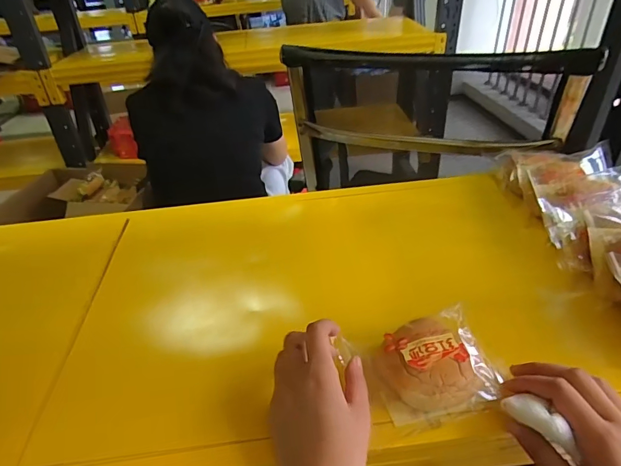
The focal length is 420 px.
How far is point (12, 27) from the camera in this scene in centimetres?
122.7

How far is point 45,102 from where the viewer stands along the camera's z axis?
1.375 m

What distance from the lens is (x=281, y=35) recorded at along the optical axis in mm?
1720

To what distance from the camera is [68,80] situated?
5.054ft

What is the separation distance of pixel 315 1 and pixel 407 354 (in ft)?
6.890

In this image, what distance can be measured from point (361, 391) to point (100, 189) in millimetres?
1350

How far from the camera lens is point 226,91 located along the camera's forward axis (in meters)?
1.001

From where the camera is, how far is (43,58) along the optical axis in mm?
1328

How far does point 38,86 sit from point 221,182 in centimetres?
80.2

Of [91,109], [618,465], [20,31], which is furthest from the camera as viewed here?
[91,109]

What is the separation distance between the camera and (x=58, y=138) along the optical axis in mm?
1457

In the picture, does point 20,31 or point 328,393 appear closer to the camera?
point 328,393

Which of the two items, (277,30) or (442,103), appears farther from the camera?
(277,30)

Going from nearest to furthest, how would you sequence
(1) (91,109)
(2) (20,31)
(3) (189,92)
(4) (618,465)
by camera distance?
(4) (618,465) < (3) (189,92) < (2) (20,31) < (1) (91,109)

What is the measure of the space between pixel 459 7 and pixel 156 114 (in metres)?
1.023

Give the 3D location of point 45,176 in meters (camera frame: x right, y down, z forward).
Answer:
(-0.907, -0.192, 1.392)

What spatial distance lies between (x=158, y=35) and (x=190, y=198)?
1.338ft

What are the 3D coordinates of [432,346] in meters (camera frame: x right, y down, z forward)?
(0.101, 0.094, 0.351)

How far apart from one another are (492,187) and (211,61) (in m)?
0.725

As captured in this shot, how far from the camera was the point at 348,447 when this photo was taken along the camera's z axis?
0.949ft

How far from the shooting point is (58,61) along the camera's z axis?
4.941 ft

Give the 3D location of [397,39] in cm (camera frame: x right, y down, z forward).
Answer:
(31.6, -70.9, 154.1)

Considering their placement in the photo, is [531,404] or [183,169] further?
[183,169]
